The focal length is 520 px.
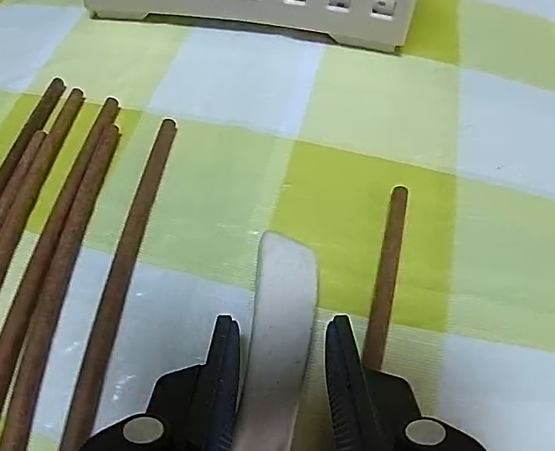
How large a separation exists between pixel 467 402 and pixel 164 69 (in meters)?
0.161

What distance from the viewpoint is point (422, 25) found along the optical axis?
0.700 feet

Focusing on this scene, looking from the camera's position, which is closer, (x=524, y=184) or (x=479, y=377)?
(x=479, y=377)

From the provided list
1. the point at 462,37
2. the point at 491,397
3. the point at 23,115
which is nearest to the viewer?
the point at 491,397

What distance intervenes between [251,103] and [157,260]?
2.74 inches

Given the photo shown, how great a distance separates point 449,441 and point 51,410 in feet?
0.346

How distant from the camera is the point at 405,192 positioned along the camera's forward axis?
167 millimetres

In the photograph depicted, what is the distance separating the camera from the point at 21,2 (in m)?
0.225

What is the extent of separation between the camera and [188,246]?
0.155 metres

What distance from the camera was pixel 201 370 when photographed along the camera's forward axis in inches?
3.99

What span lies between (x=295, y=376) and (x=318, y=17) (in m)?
0.136

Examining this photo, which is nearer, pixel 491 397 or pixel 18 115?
pixel 491 397

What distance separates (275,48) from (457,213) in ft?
0.324

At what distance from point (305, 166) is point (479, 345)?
8.0 centimetres

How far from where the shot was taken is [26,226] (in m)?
0.158

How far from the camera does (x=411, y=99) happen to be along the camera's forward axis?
18.9 cm

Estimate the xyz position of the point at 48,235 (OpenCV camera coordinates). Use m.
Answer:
(-0.072, 0.004, 0.152)

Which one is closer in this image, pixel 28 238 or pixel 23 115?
pixel 28 238

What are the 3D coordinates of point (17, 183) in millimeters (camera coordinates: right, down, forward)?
(-89, -14, 162)

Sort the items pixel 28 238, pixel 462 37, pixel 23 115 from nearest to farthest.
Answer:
pixel 28 238 → pixel 23 115 → pixel 462 37

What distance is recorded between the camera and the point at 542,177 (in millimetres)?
171

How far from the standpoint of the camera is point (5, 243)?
151mm

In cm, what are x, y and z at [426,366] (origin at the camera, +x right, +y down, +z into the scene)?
(4.1, 4.0, 13.7)
